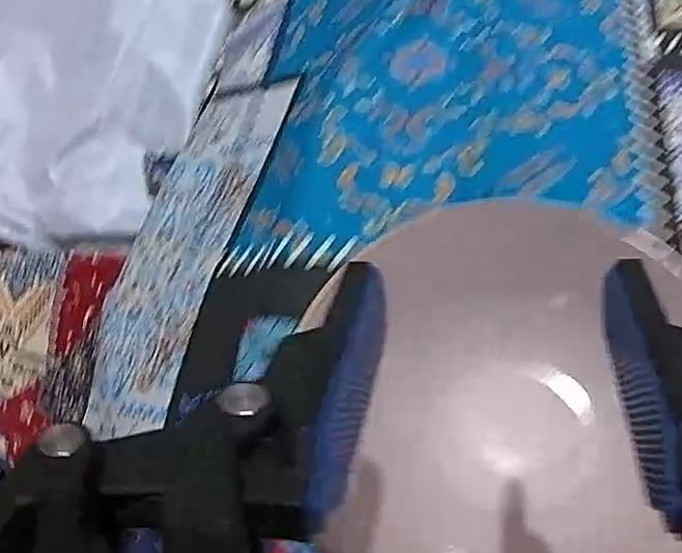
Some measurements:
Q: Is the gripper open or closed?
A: It is open.
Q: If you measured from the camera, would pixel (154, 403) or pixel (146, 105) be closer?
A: pixel (154, 403)
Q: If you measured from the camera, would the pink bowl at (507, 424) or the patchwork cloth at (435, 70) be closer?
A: pink bowl
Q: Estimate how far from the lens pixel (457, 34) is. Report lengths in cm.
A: 34.0
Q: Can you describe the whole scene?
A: A black gripper with blue ridged pads reaches over a smooth, pale pinkish round dish. Beyond it lies patterned fabric, including a bright blue area with a floral-looking design and some red and black patches. A crumpled white material is at the upper left.
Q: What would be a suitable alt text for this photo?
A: A gripper with blue-lined fingers is positioned over a pale pinkish round dish, with colourful patterned fabric behind it.
